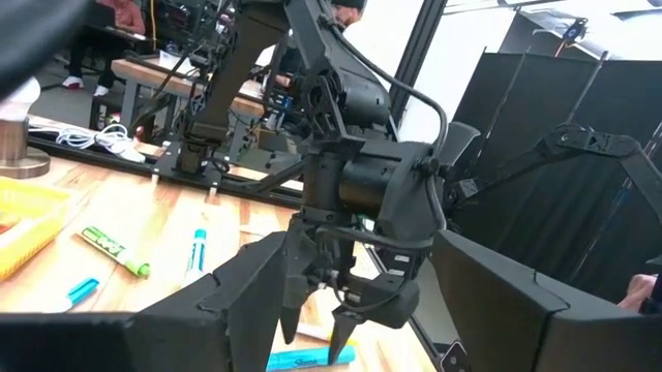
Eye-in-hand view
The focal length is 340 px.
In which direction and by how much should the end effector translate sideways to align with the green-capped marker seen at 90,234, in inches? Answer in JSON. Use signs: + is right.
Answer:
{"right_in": -12}
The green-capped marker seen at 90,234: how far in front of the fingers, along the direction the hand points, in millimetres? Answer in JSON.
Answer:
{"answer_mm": 272}
